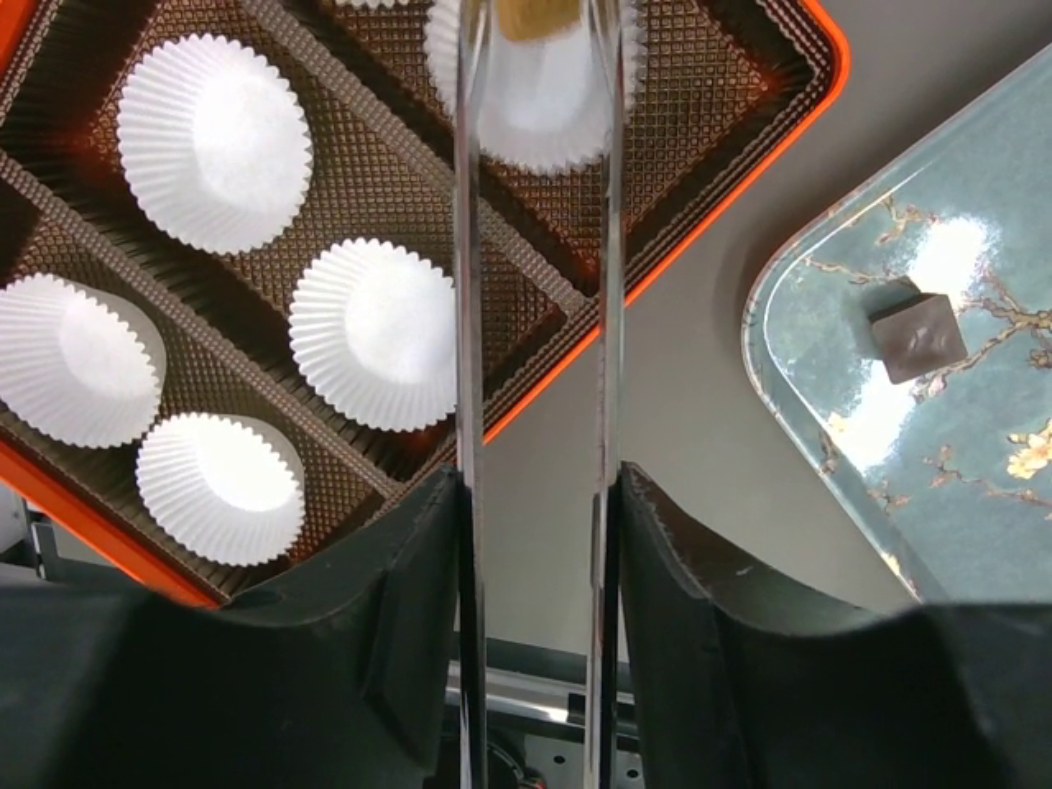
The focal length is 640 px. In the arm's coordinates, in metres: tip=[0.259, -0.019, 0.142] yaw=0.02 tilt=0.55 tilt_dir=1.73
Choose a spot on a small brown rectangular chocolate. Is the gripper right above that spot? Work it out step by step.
Small brown rectangular chocolate: at (918, 337)
Going straight down, the gripper lands at: (559, 384)
Offset right in the picture: about 0.127 m
Offset up in the picture: about 0.010 m
Picture right, in the arm's axes = (cos(yaw), sin(yaw)) = (cos(0.02), sin(0.02)) = (1.000, 0.020)
Picture up, in the arm's axes = (-sin(yaw), cos(yaw)) = (-0.020, 1.000)
Move = offset right * picture right + offset up * picture up = 0.127 * (1.000, 0.020) + 0.010 * (-0.020, 1.000) = (0.127, 0.013) m
Goal = tip + move = (0.259, -0.019) + (0.127, 0.013) = (0.386, -0.006) m
Length of the move = sqrt(0.127^2 + 0.013^2) = 0.128 m
Lined up (within 0.02 m)? 0.128 >= 0.02, so no
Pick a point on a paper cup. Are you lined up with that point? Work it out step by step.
Paper cup: at (214, 135)
Going straight down, the gripper lands at: (559, 384)
Offset right in the picture: about -0.133 m
Offset up in the picture: about 0.084 m
Picture right, in the arm's axes = (cos(yaw), sin(yaw)) = (cos(0.02), sin(0.02)) = (1.000, 0.020)
Picture up, in the arm's axes = (-sin(yaw), cos(yaw)) = (-0.020, 1.000)
Move = offset right * picture right + offset up * picture up = -0.133 * (1.000, 0.020) + 0.084 * (-0.020, 1.000) = (-0.135, 0.081) m
Goal = tip + move = (0.259, -0.019) + (-0.135, 0.081) = (0.124, 0.062) m
Length of the move = sqrt((-0.135)^2 + 0.081^2) = 0.157 m
Lined up (within 0.02 m)? 0.157 >= 0.02, so no
